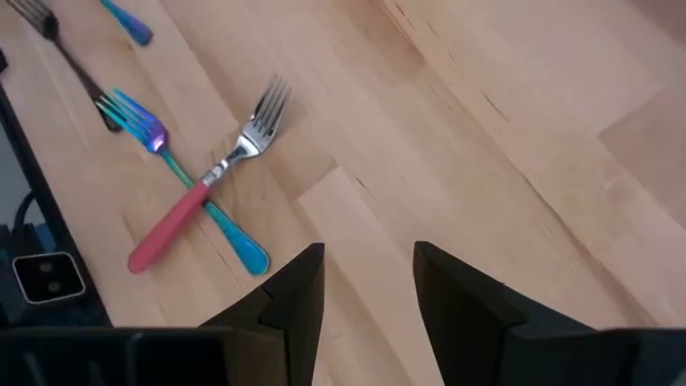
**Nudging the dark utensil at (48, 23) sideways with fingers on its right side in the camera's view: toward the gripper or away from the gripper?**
Away from the gripper

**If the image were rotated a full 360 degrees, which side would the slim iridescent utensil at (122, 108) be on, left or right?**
Left

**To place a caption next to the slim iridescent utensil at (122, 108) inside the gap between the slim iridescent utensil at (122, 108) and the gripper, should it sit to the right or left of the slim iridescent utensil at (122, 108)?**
Right

